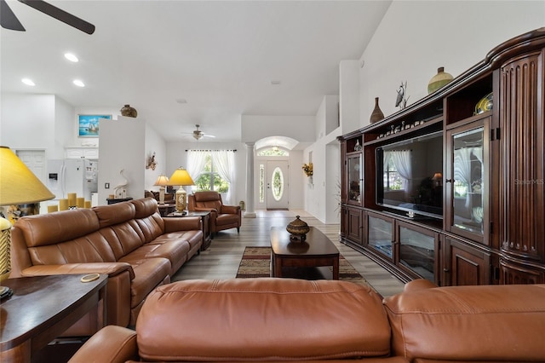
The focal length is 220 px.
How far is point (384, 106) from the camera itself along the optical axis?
371 centimetres

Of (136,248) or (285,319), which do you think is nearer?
(285,319)

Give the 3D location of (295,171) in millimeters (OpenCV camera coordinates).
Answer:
(928, -403, 9211)

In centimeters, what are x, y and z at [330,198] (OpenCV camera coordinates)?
(153, 44, 588)

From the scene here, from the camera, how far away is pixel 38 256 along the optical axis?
5.17 feet

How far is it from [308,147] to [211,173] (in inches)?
155

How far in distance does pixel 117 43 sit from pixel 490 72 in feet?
16.3

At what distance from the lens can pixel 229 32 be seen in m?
3.59

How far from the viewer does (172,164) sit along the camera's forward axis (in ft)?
29.1

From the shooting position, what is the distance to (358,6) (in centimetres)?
322

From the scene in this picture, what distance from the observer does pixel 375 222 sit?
332 cm

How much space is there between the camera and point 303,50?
404cm

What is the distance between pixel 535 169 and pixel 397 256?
1764 mm

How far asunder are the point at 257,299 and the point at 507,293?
641mm

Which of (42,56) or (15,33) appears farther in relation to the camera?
(42,56)

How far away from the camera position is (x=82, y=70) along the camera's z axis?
15.5ft

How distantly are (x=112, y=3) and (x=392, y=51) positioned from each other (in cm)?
406

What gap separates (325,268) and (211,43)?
3946 millimetres

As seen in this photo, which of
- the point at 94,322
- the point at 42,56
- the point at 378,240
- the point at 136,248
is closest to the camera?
the point at 94,322

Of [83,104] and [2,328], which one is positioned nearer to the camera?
[2,328]

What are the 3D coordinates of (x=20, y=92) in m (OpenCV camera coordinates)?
(-6.39, -2.25, 5.67)

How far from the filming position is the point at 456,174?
1904 millimetres

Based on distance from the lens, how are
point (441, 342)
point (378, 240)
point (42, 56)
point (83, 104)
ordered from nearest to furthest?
point (441, 342)
point (378, 240)
point (42, 56)
point (83, 104)
